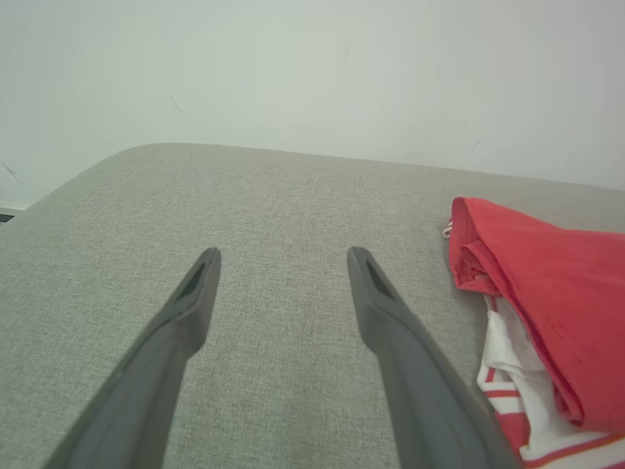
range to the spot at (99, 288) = 21.8 centimetres.
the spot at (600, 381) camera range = 16.6 centimetres.
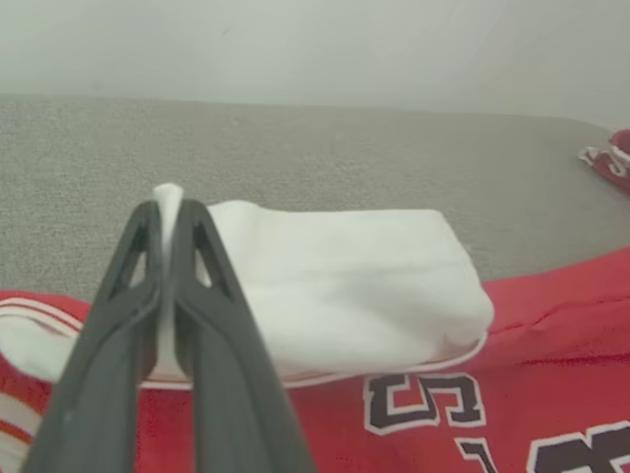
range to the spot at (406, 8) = 63.2 centimetres.
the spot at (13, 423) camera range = 15.5 centimetres.
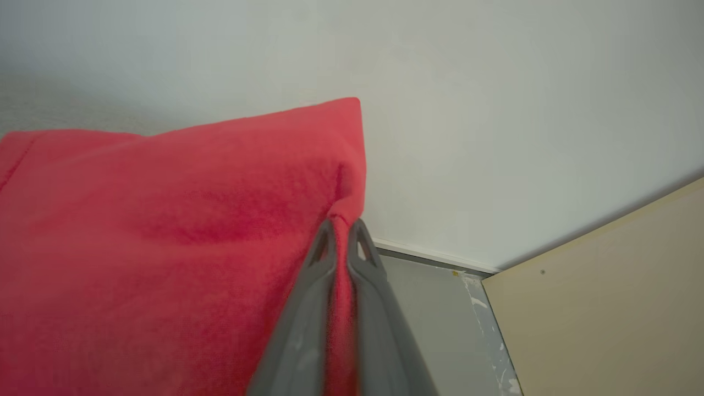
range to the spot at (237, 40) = 32.5 centimetres.
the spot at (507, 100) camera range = 41.4 centimetres.
